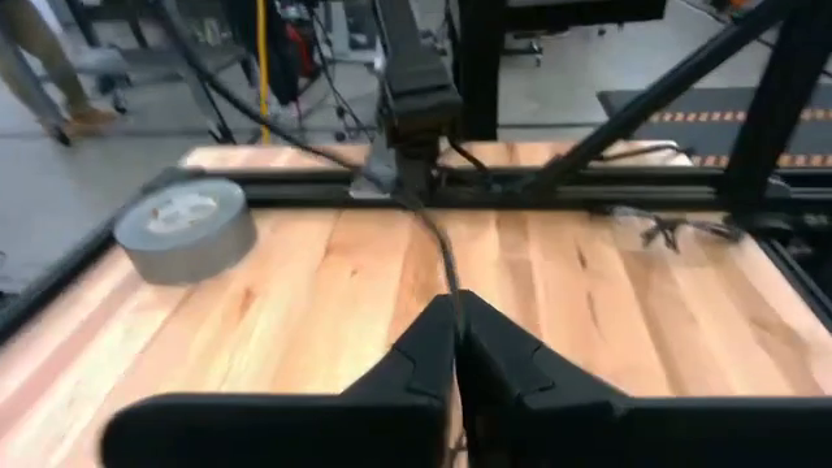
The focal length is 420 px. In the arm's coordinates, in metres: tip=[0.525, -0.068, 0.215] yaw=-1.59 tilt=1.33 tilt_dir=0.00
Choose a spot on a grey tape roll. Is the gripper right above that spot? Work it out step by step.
Grey tape roll: pixel (186, 233)
Where the gripper would land: below the image
Gap right in the image: about -0.260 m
Gap up in the image: about 0.280 m
Image right, in the arm's axes = (cos(yaw), sin(yaw)) = (cos(-1.59), sin(-1.59)) = (-0.019, -1.000)
Image up, in the arm's axes = (-sin(yaw), cos(yaw)) = (1.000, -0.019)
Move = gap right * image right + gap up * image up = -0.260 * (-0.019, -1.000) + 0.280 * (1.000, -0.019) = (0.285, 0.255) m
Goal = tip + move = (0.525, -0.068) + (0.285, 0.255) = (0.810, 0.187) m
Distance to move = sqrt(0.285^2 + 0.255^2) = 0.382 m
Lined up (within 0.02 m)? 0.382 >= 0.02, so no
